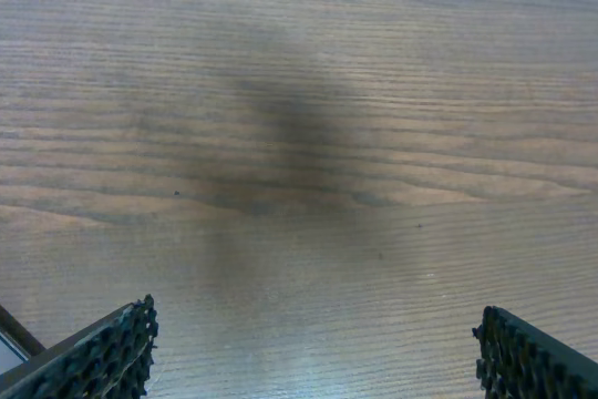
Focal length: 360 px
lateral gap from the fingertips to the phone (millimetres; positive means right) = -174
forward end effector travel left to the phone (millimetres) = 68
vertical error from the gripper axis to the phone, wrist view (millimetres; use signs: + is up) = -84
